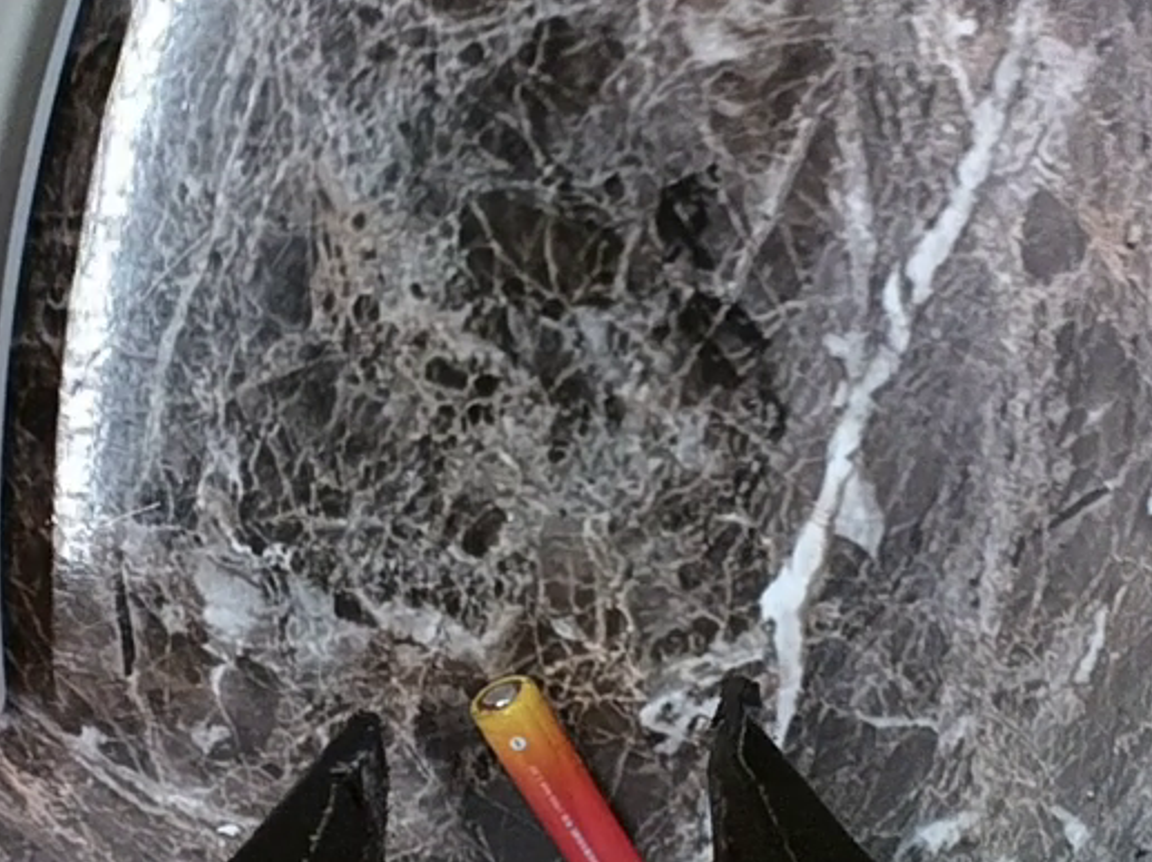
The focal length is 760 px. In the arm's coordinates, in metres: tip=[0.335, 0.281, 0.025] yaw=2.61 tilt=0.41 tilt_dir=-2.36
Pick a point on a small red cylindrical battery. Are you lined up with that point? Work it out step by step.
Small red cylindrical battery: pixel (513, 716)
Going straight down, the gripper lands at: (544, 732)
Error right in the picture: about -0.004 m
Error up in the picture: about 0.003 m
Picture right, in the arm's axes = (cos(yaw), sin(yaw)) = (cos(2.61), sin(2.61)) = (-0.862, 0.507)
Picture up, in the arm's axes = (-sin(yaw), cos(yaw)) = (-0.507, -0.862)
Move = error right * picture right + error up * picture up = -0.004 * (-0.862, 0.507) + 0.003 * (-0.507, -0.862) = (0.002, -0.005) m
New position = tip + move = (0.335, 0.281) + (0.002, -0.005) = (0.337, 0.276) m
Distance to move = sqrt(0.002^2 + (-0.005)^2) = 0.005 m
Lined up (within 0.02 m)? 0.005 < 0.02, so yes
